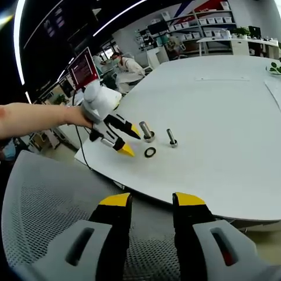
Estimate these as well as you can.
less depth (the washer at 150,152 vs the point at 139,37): the washer at 150,152
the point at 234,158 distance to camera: 8.7 inches
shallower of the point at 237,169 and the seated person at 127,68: the point at 237,169
